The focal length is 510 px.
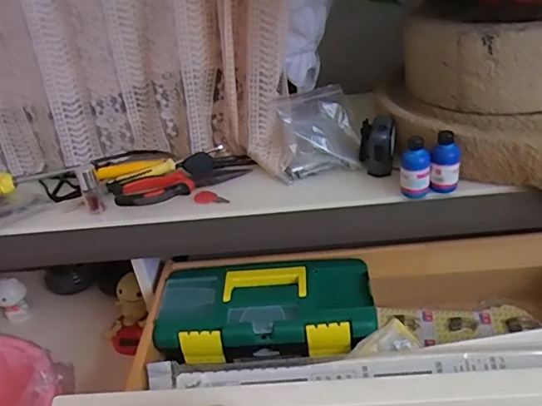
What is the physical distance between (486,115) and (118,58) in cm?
41.4

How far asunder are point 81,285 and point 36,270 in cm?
9.6

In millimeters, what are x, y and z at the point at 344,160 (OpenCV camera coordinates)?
(83, -47, 571)

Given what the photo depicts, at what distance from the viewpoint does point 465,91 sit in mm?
514

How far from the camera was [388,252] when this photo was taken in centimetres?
63.5

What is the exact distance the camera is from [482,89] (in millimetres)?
502

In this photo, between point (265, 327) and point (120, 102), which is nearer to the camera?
point (265, 327)

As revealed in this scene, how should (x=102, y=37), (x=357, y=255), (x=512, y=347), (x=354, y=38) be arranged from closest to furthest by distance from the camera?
(x=512, y=347) < (x=102, y=37) < (x=357, y=255) < (x=354, y=38)

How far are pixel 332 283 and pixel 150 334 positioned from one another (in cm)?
21.7

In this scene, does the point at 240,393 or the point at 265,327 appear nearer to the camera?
the point at 240,393

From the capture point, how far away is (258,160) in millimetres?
603

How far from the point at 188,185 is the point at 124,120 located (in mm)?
131

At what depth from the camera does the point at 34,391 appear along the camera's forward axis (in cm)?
53.9

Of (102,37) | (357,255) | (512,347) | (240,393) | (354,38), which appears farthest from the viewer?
(354,38)

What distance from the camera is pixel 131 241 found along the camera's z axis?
0.559 metres

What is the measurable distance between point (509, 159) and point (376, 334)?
22.3 centimetres

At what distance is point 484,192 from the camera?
0.520m

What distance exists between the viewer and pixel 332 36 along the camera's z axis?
687 millimetres

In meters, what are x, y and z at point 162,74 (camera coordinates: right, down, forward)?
(-0.126, -0.149, 0.586)

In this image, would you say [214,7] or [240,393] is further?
[214,7]

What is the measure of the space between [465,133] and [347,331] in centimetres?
24.0

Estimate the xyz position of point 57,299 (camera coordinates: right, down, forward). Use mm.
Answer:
(-384, 173, 911)

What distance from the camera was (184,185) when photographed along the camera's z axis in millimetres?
575
